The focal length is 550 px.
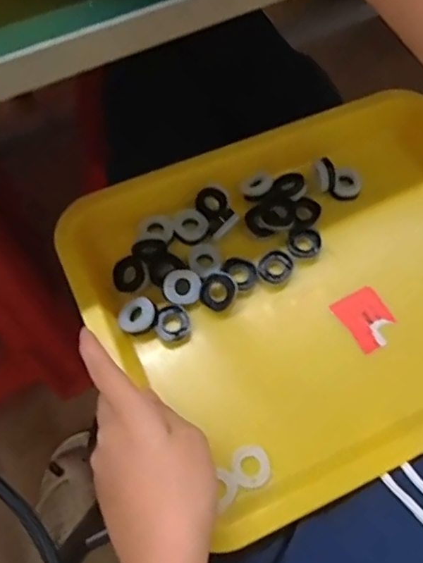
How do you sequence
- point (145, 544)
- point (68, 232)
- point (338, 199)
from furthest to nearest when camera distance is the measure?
point (338, 199)
point (68, 232)
point (145, 544)

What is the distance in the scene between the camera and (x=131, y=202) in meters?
0.426

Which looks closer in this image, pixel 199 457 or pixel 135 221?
pixel 199 457

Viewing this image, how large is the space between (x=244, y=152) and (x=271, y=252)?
0.090 m

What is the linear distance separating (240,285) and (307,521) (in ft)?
0.545

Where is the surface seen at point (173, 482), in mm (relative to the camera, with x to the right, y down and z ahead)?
(-20, 106, 291)

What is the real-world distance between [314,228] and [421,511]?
21.8 centimetres

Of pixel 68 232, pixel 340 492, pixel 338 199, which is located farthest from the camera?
pixel 338 199

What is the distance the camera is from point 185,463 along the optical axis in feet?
0.983

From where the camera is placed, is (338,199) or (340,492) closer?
(340,492)

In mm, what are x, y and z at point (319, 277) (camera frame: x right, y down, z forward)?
(82, -3, 421)

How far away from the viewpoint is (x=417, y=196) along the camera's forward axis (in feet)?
1.377

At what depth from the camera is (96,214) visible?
41.4 cm

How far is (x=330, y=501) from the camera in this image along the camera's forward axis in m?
0.329

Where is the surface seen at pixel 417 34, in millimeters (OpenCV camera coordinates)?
(74, -89, 200)

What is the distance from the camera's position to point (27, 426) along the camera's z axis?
0.851 m

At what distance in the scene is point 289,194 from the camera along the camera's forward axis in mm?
432

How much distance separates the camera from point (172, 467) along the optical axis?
0.295m

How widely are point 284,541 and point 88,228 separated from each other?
25.0cm

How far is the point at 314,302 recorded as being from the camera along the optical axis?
16.55 inches

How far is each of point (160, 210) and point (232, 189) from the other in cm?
6.2

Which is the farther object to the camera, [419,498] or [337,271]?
[337,271]

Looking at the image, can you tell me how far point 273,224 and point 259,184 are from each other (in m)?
0.036
